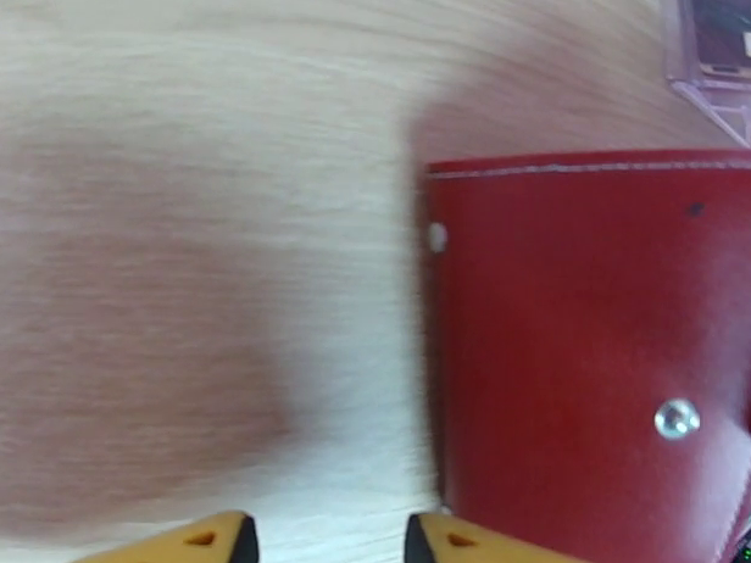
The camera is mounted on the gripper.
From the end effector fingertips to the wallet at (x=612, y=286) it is 70 mm.
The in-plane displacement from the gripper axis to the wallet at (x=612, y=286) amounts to 51 mm to the right and 45 mm up.
